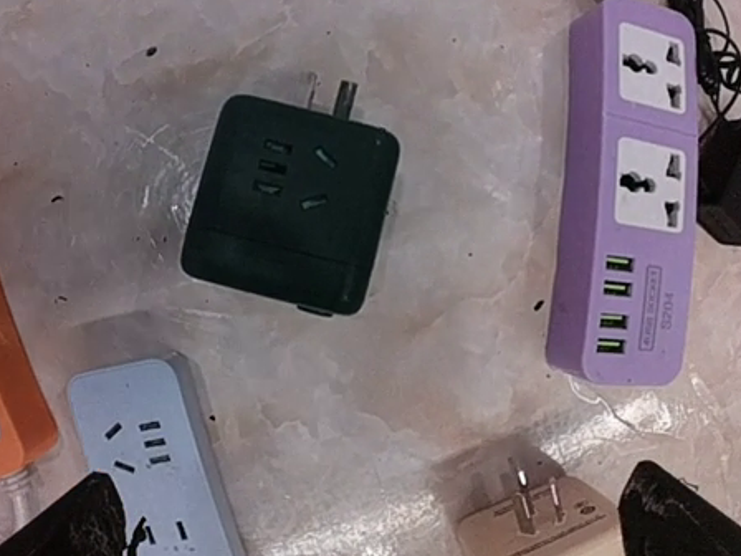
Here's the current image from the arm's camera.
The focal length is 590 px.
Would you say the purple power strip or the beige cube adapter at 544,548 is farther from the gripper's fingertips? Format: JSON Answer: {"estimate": "purple power strip"}
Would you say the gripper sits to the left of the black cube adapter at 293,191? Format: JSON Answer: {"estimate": false}
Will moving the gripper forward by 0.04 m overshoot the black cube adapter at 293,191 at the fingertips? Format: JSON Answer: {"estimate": false}
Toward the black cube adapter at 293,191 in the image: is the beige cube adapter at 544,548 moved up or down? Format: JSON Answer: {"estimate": "up"}
